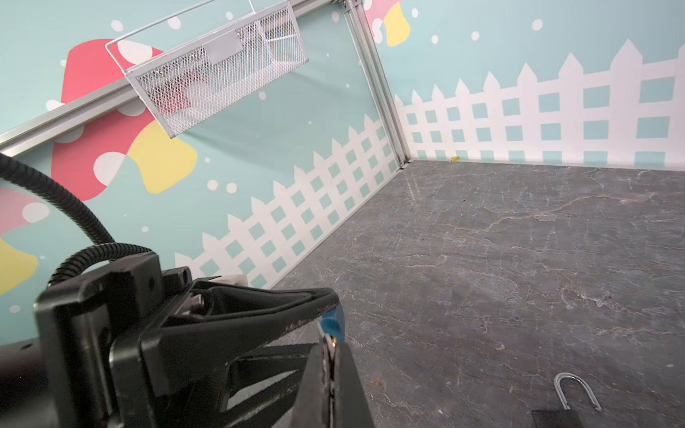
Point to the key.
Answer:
(329, 341)

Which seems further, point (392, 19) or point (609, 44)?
point (392, 19)

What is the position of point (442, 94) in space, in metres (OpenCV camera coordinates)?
(0.221, -0.252, 0.614)

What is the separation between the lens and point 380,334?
1.229ft

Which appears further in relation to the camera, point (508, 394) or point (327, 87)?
point (327, 87)

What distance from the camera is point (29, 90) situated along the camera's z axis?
0.375 m

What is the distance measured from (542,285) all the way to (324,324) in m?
0.321

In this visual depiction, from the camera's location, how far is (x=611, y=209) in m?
0.371

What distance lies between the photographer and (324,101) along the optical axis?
0.647 metres

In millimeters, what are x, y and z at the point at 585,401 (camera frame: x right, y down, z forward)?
(206, 149, 242)

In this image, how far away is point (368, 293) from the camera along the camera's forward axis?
440 mm

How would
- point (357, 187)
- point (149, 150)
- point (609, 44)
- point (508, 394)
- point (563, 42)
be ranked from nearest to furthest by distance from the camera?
point (508, 394) → point (609, 44) → point (563, 42) → point (149, 150) → point (357, 187)

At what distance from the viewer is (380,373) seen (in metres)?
0.333

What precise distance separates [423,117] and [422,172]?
0.449ft

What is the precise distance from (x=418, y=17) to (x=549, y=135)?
33.1cm

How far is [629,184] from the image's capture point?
38.9cm

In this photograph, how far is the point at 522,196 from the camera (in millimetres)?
457

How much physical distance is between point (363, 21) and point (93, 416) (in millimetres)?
752
